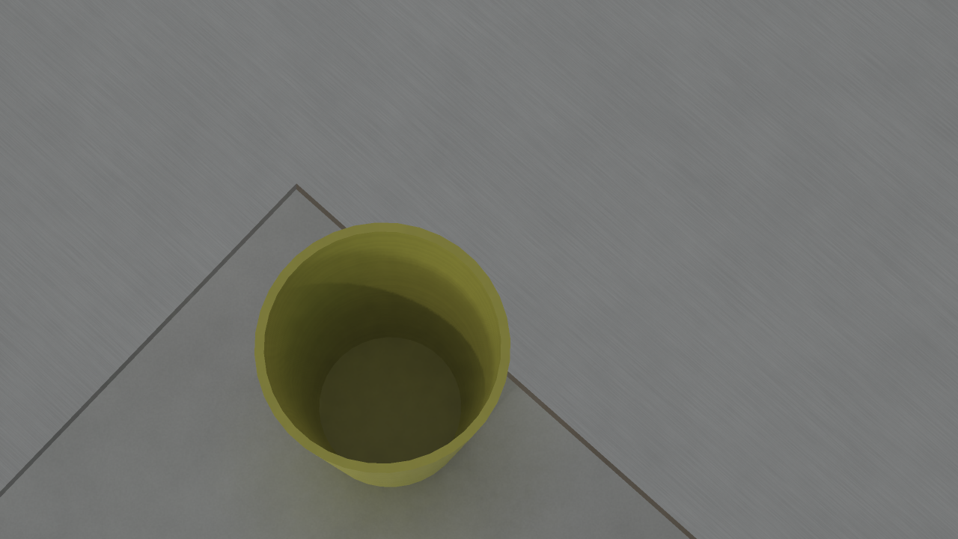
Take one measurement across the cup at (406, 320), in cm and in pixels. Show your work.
Actual size ≈ 8.1 cm
Edge pixels: (298, 442), (466, 253)
Apparent size = sqrt((466 - 298)^2 + (442 - 253)^2) = 253 px
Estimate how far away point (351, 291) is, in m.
0.830
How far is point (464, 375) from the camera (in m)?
0.860
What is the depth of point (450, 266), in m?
0.794
